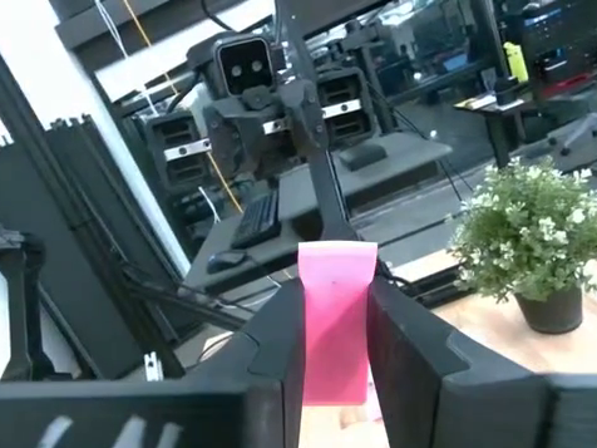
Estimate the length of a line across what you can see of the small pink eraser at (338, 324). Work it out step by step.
True size ≈ 4.2 cm
Edge pixels: (338, 241), (338, 404)
Size in the image = 404 − 241 = 163 px
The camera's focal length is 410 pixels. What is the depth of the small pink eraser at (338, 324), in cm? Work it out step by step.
Distance = focal length × true size ÷ size in the image = 410 × 4.2 ÷ 163 = 10.6 cm
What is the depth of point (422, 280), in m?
0.72
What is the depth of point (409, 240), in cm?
287.9
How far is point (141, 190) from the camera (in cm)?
351.9
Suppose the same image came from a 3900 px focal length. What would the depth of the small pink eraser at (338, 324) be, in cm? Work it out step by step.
Distance = focal length × true size ÷ size in the image = 3900 × 4.2 ÷ 163 = 100.5 cm
